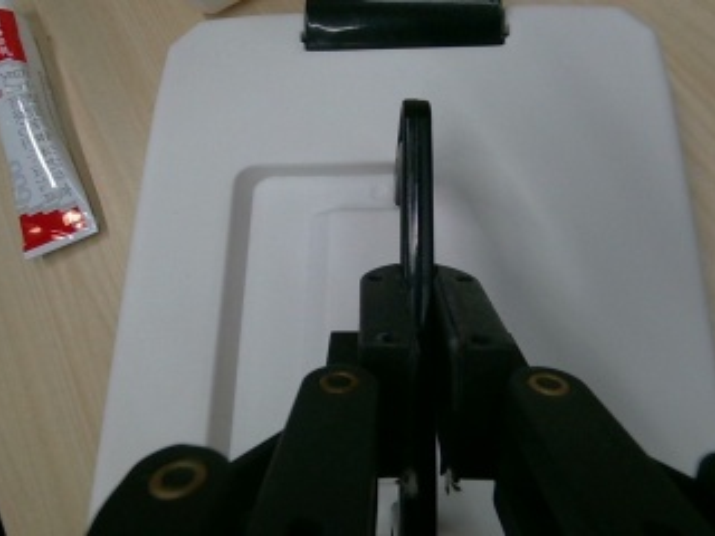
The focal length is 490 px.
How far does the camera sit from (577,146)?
0.17 metres

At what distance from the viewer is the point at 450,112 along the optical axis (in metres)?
0.17

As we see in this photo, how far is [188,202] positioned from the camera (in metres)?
0.17

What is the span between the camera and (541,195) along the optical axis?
0.535 feet

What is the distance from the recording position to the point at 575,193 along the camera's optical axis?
6.45 inches

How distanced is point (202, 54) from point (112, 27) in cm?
8.2

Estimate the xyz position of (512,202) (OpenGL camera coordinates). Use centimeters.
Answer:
(5.2, 2.2, -16.3)

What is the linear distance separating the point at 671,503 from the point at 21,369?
24.2cm

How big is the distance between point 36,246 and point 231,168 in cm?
10.4

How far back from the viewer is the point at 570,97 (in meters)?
0.17

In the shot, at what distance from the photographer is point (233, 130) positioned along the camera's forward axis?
0.18 meters

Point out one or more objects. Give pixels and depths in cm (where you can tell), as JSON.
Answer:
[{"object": "lid", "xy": [566, 224]}, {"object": "upright handle", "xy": [412, 168]}, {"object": "tube", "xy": [32, 146], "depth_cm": 21.5}]

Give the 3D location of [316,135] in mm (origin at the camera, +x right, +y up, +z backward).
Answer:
(-15, 48, -176)

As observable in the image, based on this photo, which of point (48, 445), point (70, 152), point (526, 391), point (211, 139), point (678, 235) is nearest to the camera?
point (526, 391)

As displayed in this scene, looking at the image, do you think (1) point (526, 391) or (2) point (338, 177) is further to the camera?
(2) point (338, 177)

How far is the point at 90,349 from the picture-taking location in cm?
20.7

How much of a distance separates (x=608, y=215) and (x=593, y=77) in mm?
52

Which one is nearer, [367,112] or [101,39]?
[367,112]
